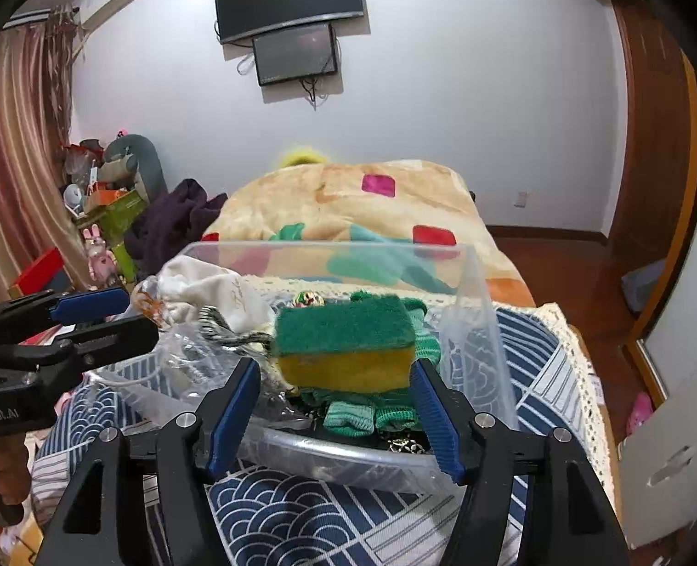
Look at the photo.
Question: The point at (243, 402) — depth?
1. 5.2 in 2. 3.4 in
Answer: 2.

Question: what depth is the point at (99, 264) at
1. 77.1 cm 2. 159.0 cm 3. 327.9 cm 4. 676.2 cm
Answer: 1.

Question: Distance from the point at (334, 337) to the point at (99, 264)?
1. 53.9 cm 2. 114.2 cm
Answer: 2.

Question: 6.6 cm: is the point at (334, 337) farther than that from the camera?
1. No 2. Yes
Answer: 2.

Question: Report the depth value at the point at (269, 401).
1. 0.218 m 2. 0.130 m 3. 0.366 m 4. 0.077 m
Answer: 2.

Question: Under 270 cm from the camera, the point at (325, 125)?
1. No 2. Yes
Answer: 2.

